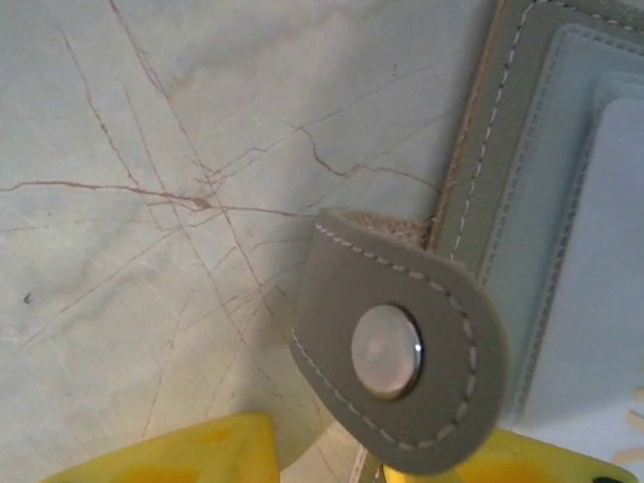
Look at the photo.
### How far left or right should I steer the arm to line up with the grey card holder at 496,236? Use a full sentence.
I need to move sideways to line up with the grey card holder at 496,236, and the move is 0.026m to the right.

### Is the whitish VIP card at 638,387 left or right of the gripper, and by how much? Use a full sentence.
For the fingers to line up with the whitish VIP card at 638,387, the hand should shift 0.056m to the right.

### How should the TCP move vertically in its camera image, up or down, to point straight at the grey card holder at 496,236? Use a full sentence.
In this camera frame, the fingers aim at the grey card holder at 496,236 once they move up.

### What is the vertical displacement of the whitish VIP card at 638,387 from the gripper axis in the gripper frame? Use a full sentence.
Measured in the wrist cam image, the whitish VIP card at 638,387's vertical distance from the end effector's aim line is 0.008m up.

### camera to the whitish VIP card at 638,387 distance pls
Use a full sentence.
The distance from the camera to the whitish VIP card at 638,387 is 0.090m.

